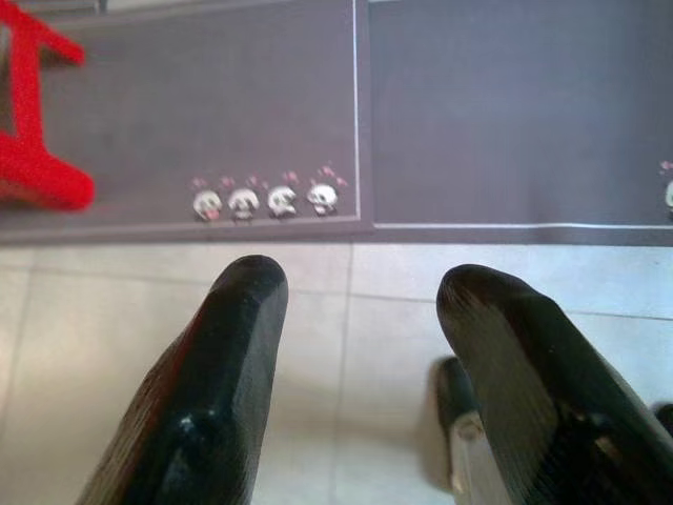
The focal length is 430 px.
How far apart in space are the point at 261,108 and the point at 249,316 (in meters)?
0.68

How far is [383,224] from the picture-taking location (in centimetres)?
64.3

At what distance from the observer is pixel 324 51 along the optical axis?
68.2 centimetres

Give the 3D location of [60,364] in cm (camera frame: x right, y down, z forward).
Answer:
(-47.1, 19.0, 71.8)

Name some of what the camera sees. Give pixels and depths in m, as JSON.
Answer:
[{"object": "stool", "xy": [33, 136], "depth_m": 0.644}]

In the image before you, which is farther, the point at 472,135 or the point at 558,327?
the point at 472,135

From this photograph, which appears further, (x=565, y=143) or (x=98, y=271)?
(x=98, y=271)

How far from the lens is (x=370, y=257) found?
64.6 cm

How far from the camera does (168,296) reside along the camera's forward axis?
702 mm

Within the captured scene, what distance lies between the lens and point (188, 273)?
701 millimetres

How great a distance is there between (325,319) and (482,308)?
58.2 centimetres

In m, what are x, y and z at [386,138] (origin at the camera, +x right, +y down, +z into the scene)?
(0.070, -0.171, 0.648)

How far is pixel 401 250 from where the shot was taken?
637 millimetres

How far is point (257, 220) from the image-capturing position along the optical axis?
677 millimetres

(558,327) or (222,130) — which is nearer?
(558,327)

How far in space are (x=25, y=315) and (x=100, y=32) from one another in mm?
545

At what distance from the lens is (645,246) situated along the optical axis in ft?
1.92

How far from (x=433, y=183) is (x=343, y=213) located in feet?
0.46
